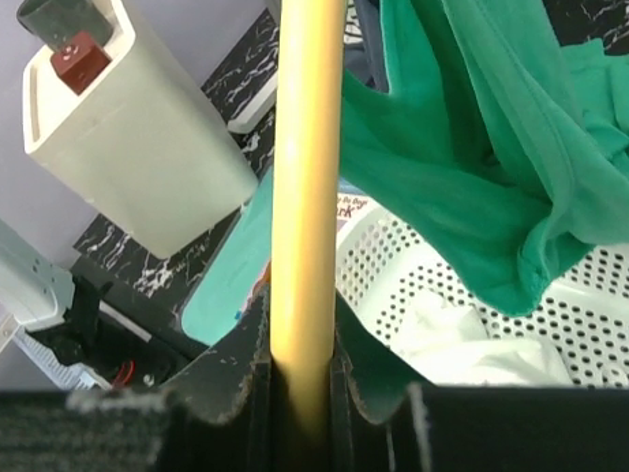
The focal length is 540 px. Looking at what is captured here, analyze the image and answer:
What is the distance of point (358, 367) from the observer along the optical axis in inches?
3.47

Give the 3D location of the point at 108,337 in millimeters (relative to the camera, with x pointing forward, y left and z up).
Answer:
(673, 261, -129)

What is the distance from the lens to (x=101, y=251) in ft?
2.922

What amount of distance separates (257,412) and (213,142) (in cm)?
67.7

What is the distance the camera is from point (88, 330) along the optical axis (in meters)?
0.629

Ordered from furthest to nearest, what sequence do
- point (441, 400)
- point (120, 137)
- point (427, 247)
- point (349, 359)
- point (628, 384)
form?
point (120, 137) > point (427, 247) > point (628, 384) > point (349, 359) > point (441, 400)

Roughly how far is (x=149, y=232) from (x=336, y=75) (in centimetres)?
71.1

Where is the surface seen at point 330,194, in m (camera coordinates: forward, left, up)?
(0.094, -0.003, 0.007)

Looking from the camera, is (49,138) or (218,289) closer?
(49,138)

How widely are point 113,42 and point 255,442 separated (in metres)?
0.763

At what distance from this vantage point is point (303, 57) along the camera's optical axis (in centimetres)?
9.2

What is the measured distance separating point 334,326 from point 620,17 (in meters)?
0.746

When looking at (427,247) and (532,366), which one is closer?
(532,366)

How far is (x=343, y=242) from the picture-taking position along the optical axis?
0.556 metres

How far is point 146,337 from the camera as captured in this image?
725mm

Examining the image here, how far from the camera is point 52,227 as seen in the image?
0.921m

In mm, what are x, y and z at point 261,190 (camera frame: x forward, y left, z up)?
(788, 79, 68)

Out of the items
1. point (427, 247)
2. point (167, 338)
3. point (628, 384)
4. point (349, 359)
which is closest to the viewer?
point (349, 359)

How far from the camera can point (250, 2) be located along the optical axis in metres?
1.098

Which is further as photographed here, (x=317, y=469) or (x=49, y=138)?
(x=49, y=138)

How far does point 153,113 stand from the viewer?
64.9 centimetres

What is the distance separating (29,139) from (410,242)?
47.6 cm

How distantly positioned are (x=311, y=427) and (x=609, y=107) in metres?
0.583
